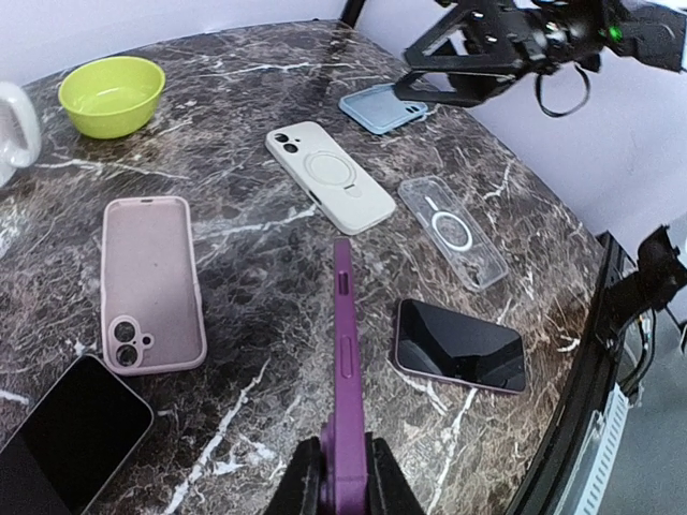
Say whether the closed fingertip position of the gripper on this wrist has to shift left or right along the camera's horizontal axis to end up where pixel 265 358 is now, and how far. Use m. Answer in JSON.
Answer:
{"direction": "left", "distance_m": 0.053}

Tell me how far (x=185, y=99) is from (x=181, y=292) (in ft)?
0.839

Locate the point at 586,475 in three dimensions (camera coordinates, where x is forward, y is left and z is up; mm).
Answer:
(284, -272, -233)

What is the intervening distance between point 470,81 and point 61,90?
391mm

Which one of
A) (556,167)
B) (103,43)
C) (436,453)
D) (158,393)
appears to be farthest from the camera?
(556,167)

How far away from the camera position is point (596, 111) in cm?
50.1

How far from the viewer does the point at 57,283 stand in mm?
231

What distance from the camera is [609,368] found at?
0.382 m

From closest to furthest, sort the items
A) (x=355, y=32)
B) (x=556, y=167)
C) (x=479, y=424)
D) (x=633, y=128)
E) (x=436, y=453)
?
(x=436, y=453) < (x=479, y=424) < (x=633, y=128) < (x=556, y=167) < (x=355, y=32)

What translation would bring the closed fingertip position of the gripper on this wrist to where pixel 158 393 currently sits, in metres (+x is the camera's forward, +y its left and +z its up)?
(0.129, 0.123, -0.038)

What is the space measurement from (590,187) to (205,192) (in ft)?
2.156

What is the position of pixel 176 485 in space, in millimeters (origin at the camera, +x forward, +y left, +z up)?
(193, 103, -147)

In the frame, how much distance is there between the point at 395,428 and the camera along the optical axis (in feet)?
0.866

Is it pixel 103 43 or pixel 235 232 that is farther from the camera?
pixel 103 43

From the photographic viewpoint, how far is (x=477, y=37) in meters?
0.214

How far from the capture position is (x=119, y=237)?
0.266m

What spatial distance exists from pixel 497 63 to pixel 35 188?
15.71 inches

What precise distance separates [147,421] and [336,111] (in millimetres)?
419

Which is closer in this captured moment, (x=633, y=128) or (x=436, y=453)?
(x=436, y=453)

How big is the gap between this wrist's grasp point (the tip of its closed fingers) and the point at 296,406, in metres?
0.170

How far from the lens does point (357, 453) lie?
0.256ft

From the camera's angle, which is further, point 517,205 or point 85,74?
point 517,205

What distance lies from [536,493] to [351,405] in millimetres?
312

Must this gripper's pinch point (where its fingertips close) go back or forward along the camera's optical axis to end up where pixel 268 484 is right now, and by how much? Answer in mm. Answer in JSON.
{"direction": "forward", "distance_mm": 121}

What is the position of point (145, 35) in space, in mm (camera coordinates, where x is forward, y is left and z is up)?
(441, 290, 342)

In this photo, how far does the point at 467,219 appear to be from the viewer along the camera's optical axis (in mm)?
427

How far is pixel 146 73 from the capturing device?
0.331 meters
